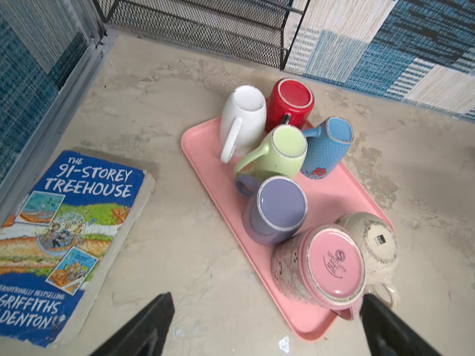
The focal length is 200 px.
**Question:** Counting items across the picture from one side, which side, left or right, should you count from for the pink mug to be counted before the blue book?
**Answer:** right

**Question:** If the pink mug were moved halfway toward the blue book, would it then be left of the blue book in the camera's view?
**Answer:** no

